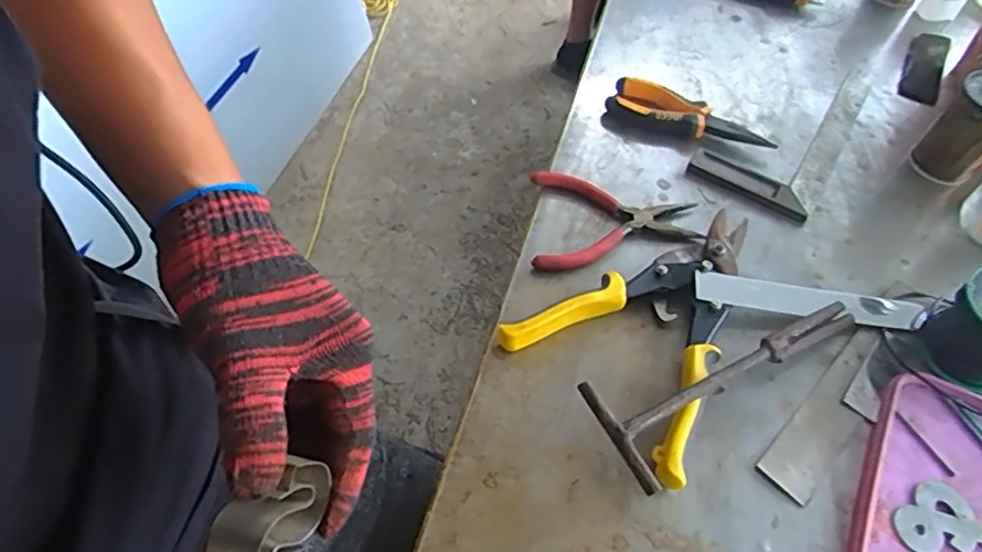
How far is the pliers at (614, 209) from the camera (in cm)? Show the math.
Edge pixels: (530, 177), (704, 239)
Actual size parallel to the image plane ~ 15.7 cm
Apparent size = sqrt((704 - 530)**2 + (239 - 177)**2) = 185 px
Focal length ~ 630 px
Distance from the camera = focal length * actual size / apparent size = 630 * 15.7 / 185 = 53.5 cm
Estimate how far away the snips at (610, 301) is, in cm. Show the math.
Edge pixels: (723, 209), (668, 488)
Actual size parallel to the image plane ~ 21.4 cm
Apparent size = sqrt((723 - 668)**2 + (488 - 209)**2) = 284 px
Distance from the camera = focal length * actual size / apparent size = 630 * 21.4 / 284 = 47.5 cm
